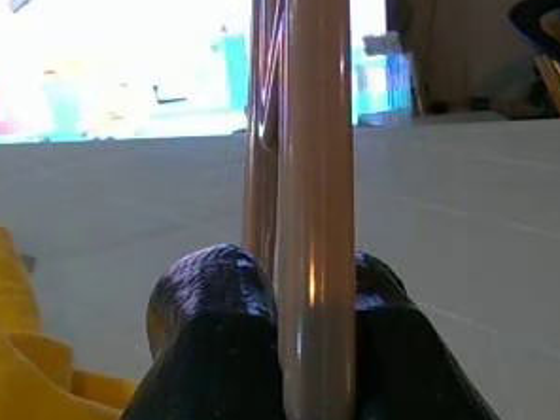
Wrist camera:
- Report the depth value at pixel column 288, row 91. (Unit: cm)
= 7.5
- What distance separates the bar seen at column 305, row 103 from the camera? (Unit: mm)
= 73
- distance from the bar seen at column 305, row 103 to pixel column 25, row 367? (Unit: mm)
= 103
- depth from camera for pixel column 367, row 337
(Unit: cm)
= 7.0
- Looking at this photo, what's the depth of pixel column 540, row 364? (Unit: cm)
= 35.3
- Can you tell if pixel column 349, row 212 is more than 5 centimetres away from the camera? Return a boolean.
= true
